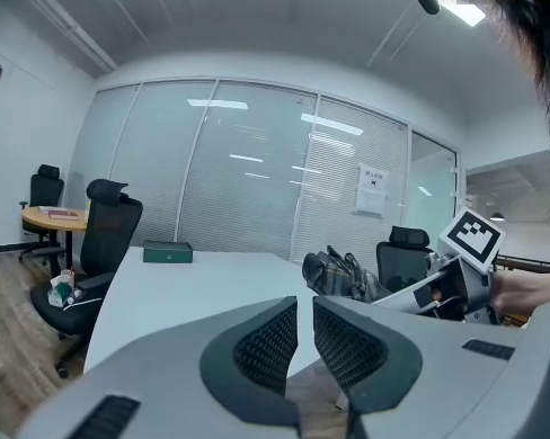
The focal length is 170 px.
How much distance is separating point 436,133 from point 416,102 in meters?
0.469

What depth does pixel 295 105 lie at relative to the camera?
1.457 meters

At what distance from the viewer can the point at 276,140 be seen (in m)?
1.469

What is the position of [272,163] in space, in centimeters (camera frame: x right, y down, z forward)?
(-3.2, -49.6, 147.4)

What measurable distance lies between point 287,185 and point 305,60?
1.479 m

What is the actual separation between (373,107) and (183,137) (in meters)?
1.968

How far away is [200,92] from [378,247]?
2.247m

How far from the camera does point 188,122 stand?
1.492m

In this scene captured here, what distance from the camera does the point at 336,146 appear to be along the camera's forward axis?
4.750 feet

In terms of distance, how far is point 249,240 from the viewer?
149.3cm

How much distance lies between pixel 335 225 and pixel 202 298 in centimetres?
123.4

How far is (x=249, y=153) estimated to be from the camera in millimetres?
1480

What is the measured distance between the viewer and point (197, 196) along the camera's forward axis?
1.501 m

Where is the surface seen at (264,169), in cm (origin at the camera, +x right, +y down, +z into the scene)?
(-10.0, -44.3, 147.7)

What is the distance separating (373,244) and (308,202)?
2.506 ft

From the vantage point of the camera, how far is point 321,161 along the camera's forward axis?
1456mm

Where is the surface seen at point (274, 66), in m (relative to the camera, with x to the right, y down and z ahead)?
(-0.062, -1.628, 1.453)

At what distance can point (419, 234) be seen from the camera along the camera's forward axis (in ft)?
3.455
